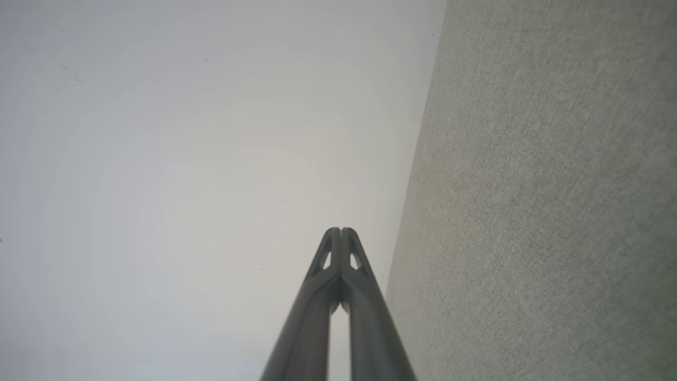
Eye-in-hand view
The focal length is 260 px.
Prompt: Tell me how far into the scene the point at x=253, y=148 sits, measured from the camera.
Response: about 51.8 centimetres

Prompt: If you measured straight from the point at x=137, y=272 to the point at x=143, y=55 with a ruler, what would you get?
Response: about 46.5 centimetres

Prompt: Find the real distance, not the image one, between the point at x=182, y=213 and the point at x=253, y=148.
Response: about 21.0 centimetres

